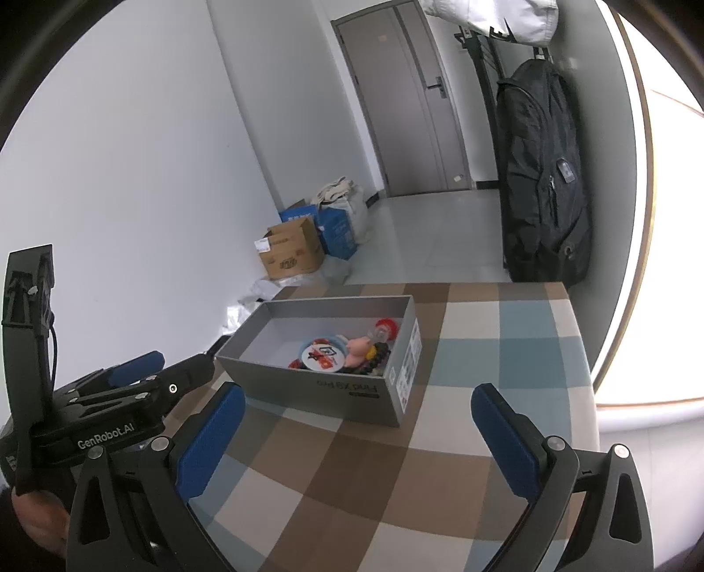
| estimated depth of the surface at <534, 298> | 265 millimeters |
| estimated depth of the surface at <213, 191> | 1005 millimeters |
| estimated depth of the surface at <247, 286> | 1220 millimeters |
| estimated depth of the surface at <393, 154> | 2222 millimeters |
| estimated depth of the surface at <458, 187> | 2162 millimeters |
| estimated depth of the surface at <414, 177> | 2283 millimeters |
